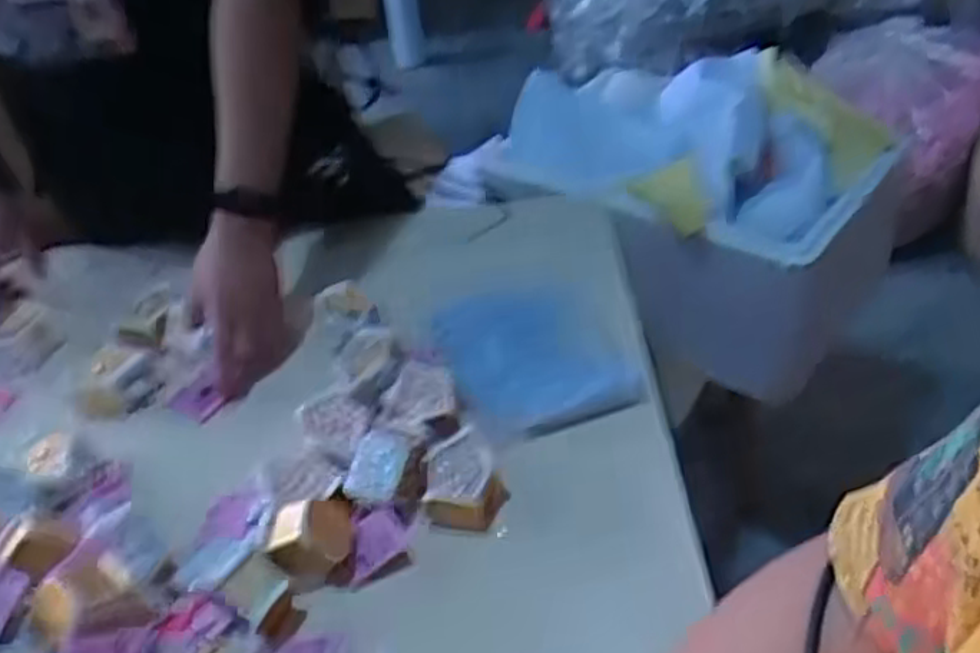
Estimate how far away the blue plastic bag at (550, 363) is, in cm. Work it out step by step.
Opposite edges: (445, 365), (635, 367)
Physical span ≈ 20.1 cm
Apparent span = √((635 − 445)² + (367 − 365)²) = 190 px
Focal length ≈ 910 px
Distance from the camera = focal length × physical span ÷ apparent span = 910 × 20.1 ÷ 190 = 96.3 cm
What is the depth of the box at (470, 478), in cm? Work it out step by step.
Opposite edges: (468, 425), (468, 531)
Physical span ≈ 9.4 cm
Apparent span = 531 − 425 = 106 px
Distance from the camera = focal length × physical span ÷ apparent span = 910 × 9.4 ÷ 106 = 80.7 cm
